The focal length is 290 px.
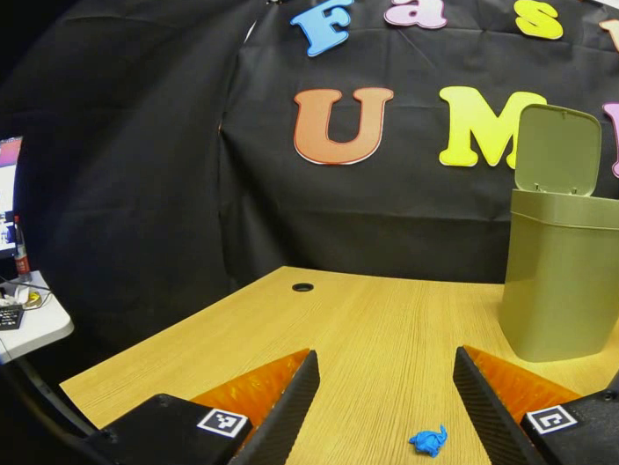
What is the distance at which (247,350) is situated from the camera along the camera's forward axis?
390mm

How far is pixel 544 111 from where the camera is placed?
0.32 m

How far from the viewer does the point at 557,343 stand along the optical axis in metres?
0.24

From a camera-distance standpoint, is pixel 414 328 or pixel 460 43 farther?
pixel 460 43

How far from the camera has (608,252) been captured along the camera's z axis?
19.3cm

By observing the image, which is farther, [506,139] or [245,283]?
[245,283]

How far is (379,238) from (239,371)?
527 millimetres

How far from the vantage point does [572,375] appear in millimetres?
206

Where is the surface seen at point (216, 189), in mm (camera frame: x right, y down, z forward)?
(-325, -162, 924)

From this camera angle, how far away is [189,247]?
852 millimetres

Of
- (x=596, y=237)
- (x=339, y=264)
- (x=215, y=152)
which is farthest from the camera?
(x=215, y=152)

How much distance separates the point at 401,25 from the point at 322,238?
0.84 metres

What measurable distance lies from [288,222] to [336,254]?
0.17m

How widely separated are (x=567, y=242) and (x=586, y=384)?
0.772 feet

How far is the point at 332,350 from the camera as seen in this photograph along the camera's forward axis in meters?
0.39

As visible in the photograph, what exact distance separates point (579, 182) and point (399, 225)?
1.520ft

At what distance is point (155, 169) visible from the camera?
742mm

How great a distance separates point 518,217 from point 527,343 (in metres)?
0.22

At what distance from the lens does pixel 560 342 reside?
0.789 feet

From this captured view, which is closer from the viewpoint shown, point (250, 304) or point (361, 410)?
point (361, 410)

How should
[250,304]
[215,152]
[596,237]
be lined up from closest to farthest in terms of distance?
[596,237]
[250,304]
[215,152]

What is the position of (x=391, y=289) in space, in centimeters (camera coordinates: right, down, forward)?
(18.2, 14.7, 60.3)

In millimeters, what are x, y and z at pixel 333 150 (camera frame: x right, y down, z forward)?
(59, -262, 762)
